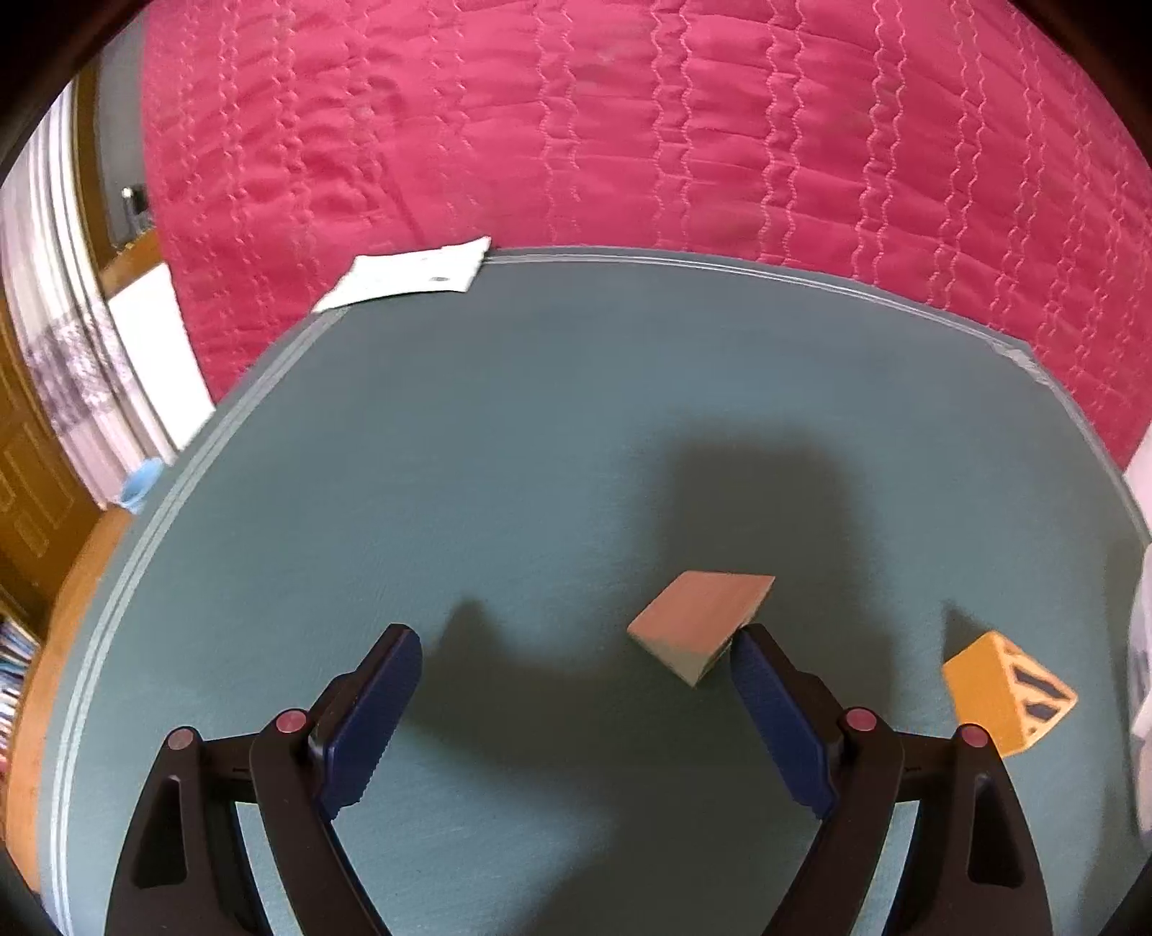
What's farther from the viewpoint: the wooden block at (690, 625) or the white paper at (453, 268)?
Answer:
The white paper.
